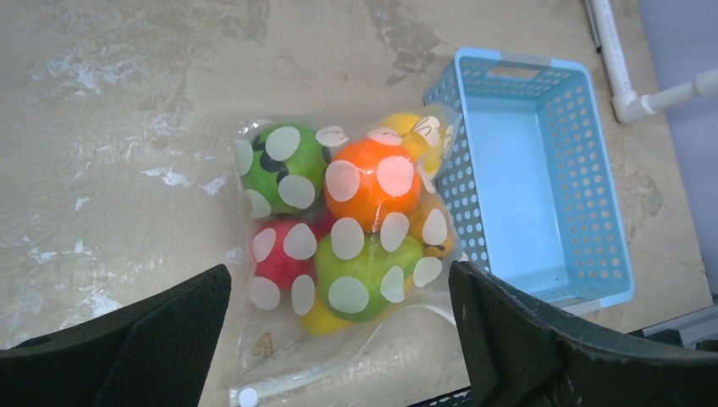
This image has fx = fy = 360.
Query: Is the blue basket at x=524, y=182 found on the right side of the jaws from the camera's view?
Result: Yes
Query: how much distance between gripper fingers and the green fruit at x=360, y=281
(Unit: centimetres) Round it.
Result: 11
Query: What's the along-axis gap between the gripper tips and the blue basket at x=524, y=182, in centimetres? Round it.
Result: 28
